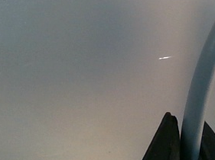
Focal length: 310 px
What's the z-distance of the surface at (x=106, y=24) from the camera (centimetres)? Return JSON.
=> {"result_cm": 40.7}
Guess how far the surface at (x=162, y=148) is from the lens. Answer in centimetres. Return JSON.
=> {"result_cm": 8.0}
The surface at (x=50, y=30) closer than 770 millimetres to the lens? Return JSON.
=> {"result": true}
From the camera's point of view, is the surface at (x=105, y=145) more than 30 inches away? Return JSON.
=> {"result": false}
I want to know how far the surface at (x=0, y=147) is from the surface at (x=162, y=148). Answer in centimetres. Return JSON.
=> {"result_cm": 29.6}
